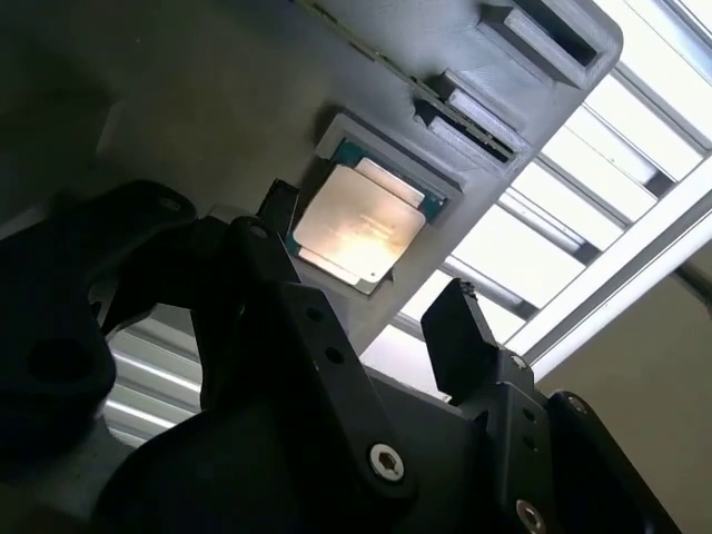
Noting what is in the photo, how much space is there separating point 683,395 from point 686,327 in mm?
308

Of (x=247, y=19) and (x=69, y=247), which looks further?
(x=247, y=19)

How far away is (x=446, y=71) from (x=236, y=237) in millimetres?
98

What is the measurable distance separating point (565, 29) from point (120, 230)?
5.26 inches

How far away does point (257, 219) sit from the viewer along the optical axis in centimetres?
11.2

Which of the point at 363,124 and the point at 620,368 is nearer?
the point at 363,124

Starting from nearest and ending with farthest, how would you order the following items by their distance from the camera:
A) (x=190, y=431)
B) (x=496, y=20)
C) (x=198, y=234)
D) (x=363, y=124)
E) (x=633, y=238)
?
(x=190, y=431)
(x=198, y=234)
(x=496, y=20)
(x=363, y=124)
(x=633, y=238)

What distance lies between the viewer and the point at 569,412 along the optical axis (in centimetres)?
10.4

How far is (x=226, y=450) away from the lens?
0.206ft

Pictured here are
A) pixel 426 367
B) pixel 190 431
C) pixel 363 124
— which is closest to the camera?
pixel 190 431

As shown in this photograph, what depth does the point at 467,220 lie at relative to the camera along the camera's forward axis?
184mm

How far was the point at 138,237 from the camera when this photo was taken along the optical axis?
0.281ft

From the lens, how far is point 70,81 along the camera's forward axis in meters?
0.15

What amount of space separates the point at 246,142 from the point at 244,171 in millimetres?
12

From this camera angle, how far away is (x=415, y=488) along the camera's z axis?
0.06m

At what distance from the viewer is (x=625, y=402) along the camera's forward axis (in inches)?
55.40

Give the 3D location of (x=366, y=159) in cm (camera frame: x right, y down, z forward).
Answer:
(0.4, -3.8, 15.9)

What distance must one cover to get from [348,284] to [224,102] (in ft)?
0.28

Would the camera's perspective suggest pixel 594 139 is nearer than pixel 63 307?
No

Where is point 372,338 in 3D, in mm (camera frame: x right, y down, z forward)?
(8, 36, 219)

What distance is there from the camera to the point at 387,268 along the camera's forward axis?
0.594 ft

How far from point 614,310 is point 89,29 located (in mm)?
253

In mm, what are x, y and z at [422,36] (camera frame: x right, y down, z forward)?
(23, -78, 148)
